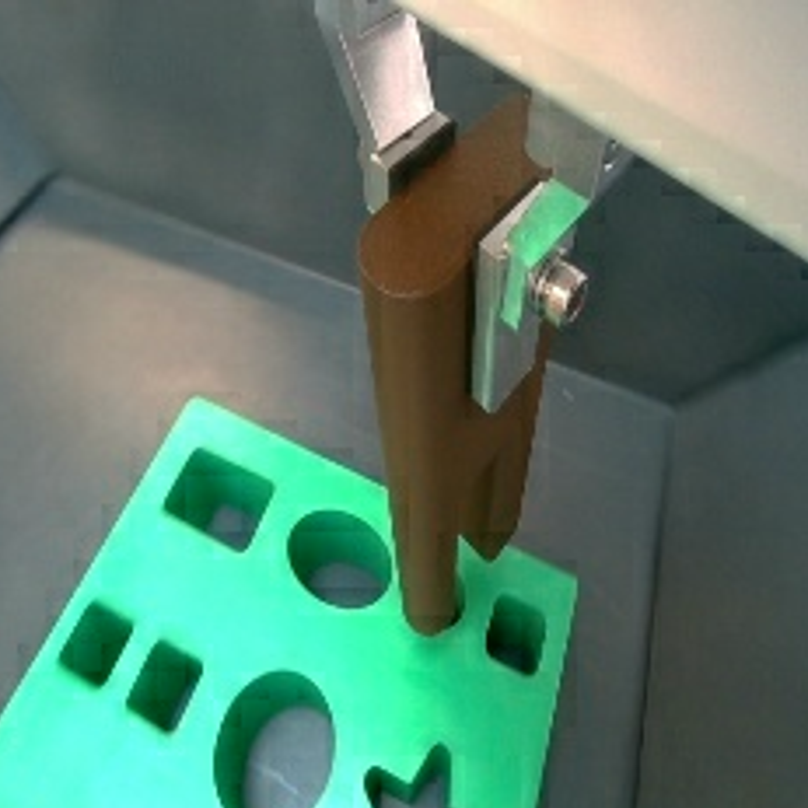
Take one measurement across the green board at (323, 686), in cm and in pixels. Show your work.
True span ~ 23.8 cm
Opposite edges: (52, 637), (547, 728)
Span in pixels = sqrt((547 - 52)**2 + (728 - 637)**2) = 503 px
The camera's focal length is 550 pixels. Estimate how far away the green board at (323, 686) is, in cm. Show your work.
Distance = focal length * true span / span in pixels = 550 * 23.8 / 503 = 26.0 cm
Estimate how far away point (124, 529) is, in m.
0.285
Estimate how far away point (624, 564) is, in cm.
34.1
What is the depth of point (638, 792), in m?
0.279
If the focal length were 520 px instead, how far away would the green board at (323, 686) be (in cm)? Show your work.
Distance = focal length * true span / span in pixels = 520 * 23.8 / 503 = 24.6 cm
